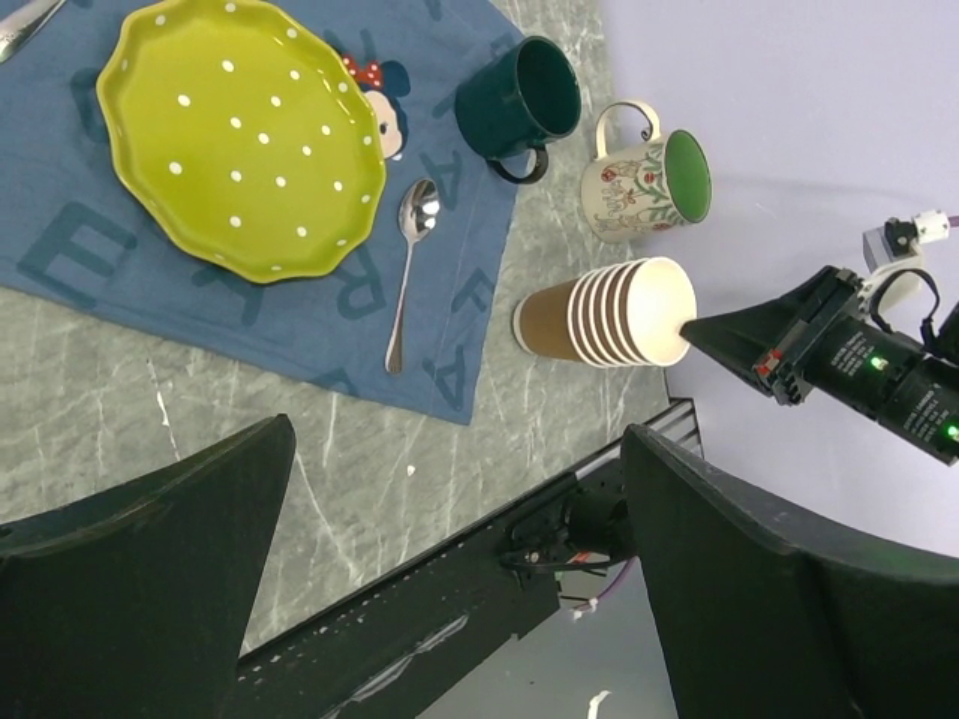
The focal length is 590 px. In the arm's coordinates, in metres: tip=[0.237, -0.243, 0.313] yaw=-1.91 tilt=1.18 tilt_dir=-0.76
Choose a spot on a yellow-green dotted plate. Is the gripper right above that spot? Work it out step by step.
Yellow-green dotted plate: pixel (244, 134)
Spot straight below the gripper: (137, 431)
Offset right in the image ≈ 0.048 m
Offset up in the image ≈ 0.208 m
Image right, in the arm's axes = (cos(yaw), sin(yaw)) = (cos(-1.91), sin(-1.91)) = (-0.333, -0.943)
Image up, in the arm's axes = (-sin(yaw), cos(yaw)) = (0.943, -0.333)
Move = offset right × image right + offset up × image up = 0.048 × (-0.333, -0.943) + 0.208 × (0.943, -0.333) = (0.180, -0.115) m
Goal = tip + move = (0.237, -0.243) + (0.180, -0.115) = (0.417, -0.358) m
Length of the move = √(0.180² + (-0.115)²) = 0.214 m
Lined up (within 0.02 m)? 0.214 ≥ 0.02, so no
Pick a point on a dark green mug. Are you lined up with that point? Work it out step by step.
Dark green mug: pixel (520, 104)
Spot straight below the gripper: (137, 431)
Offset right in the image ≈ 0.247 m
Offset up in the image ≈ 0.280 m
Image right, in the arm's axes = (cos(yaw), sin(yaw)) = (cos(-1.91), sin(-1.91)) = (-0.333, -0.943)
Image up, in the arm's axes = (-sin(yaw), cos(yaw)) = (0.943, -0.333)
Move = offset right × image right + offset up × image up = 0.247 × (-0.333, -0.943) + 0.280 × (0.943, -0.333) = (0.182, -0.326) m
Goal = tip + move = (0.237, -0.243) + (0.182, -0.326) = (0.419, -0.569) m
Length of the move = √(0.182² + (-0.326)²) = 0.373 m
Lined up (within 0.02 m)? 0.373 ≥ 0.02, so no
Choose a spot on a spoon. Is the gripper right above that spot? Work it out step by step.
Spoon: pixel (421, 205)
Spot straight below the gripper: (137, 431)
Offset right in the image ≈ 0.196 m
Offset up in the image ≈ 0.194 m
Image right, in the arm's axes = (cos(yaw), sin(yaw)) = (cos(-1.91), sin(-1.91)) = (-0.333, -0.943)
Image up, in the arm's axes = (-sin(yaw), cos(yaw)) = (0.943, -0.333)
Move = offset right × image right + offset up × image up = 0.196 × (-0.333, -0.943) + 0.194 × (0.943, -0.333) = (0.118, -0.249) m
Goal = tip + move = (0.237, -0.243) + (0.118, -0.249) = (0.355, -0.492) m
Length of the move = √(0.118² + (-0.249)²) = 0.276 m
Lined up (within 0.02 m)? 0.276 ≥ 0.02, so no
